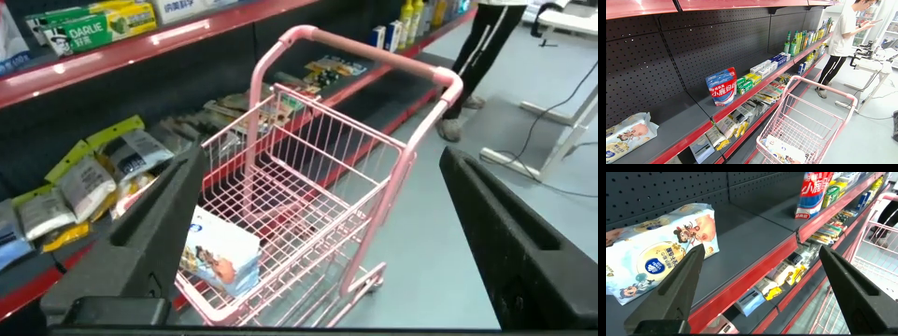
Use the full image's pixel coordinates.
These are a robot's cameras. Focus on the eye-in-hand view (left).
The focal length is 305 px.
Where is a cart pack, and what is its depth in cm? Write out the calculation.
Location: (220, 252)
Opposite edges: (208, 282), (236, 226)
Size in pixels = sqrt((236 - 208)^2 + (282 - 226)^2) = 63 px
Actual size: about 11.4 cm
Distance from the camera = focal length * actual size / size in pixels = 305 * 11.4 / 63 = 55.2 cm
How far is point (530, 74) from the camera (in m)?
2.332
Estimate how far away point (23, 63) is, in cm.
50.7
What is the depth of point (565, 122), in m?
1.920
